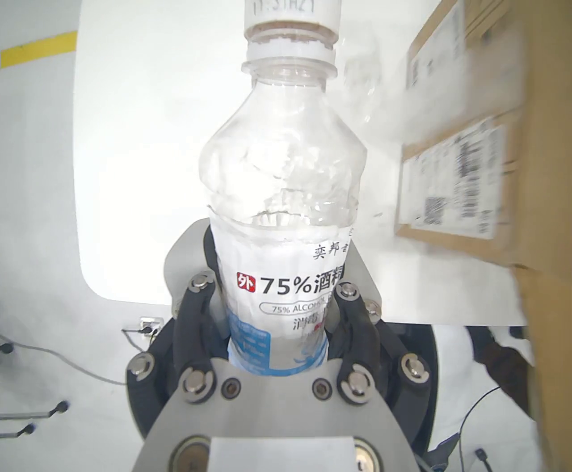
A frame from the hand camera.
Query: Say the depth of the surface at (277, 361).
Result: 9.6cm
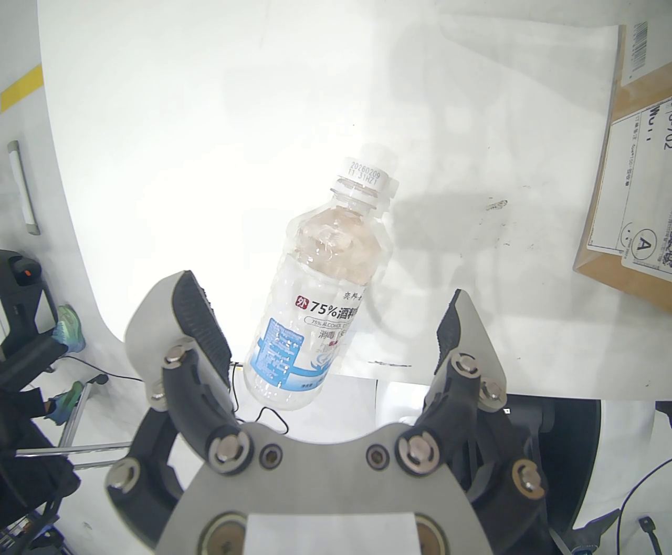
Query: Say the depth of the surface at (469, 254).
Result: 19.3cm
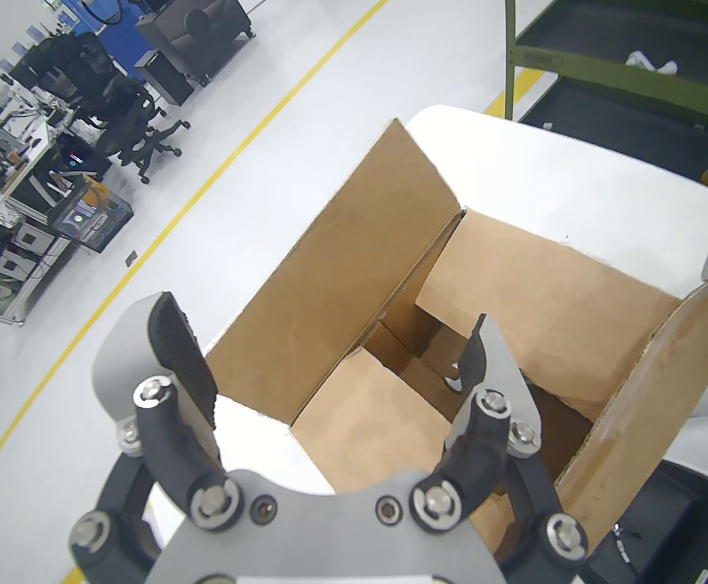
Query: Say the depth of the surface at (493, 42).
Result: 160.0cm
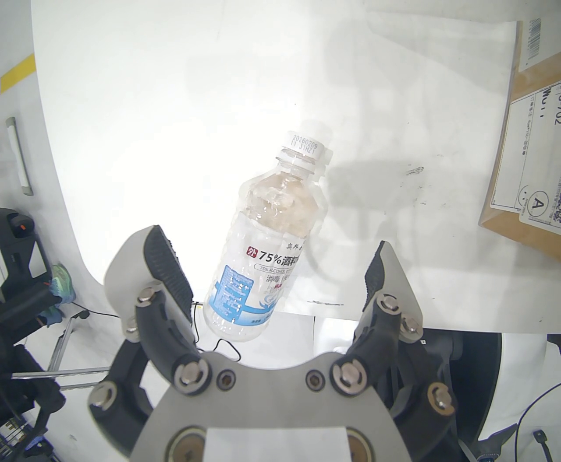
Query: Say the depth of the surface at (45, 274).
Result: 134.1cm
